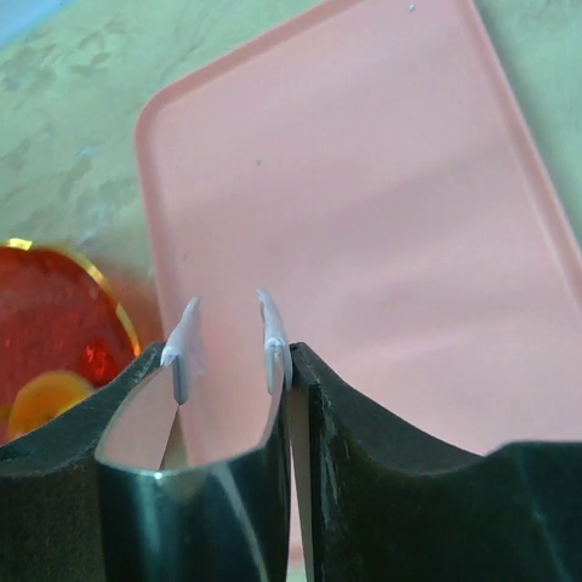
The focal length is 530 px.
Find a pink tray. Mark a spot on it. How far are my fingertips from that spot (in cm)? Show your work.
Where the fingertips would meet: pixel (228, 353), depth ~ 15.0 cm
Pink tray: pixel (347, 188), depth ~ 29.8 cm
Forward = object depth - fingertip depth = 29.8 - 15.0 = 14.8 cm
Right of the fingertips ~ 6.6 cm
Down from the fingertips ~ -7.8 cm
Straight-line distance = sqrt(forward**2 + right**2 + down**2) = sqrt(14.8**2 + 6.6**2 + (-7.8)**2) = 18.0 cm
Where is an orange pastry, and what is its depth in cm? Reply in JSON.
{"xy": [58, 388], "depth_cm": 35.3}
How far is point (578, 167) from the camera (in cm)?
25.0
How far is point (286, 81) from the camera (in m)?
0.33
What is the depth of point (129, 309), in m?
0.35
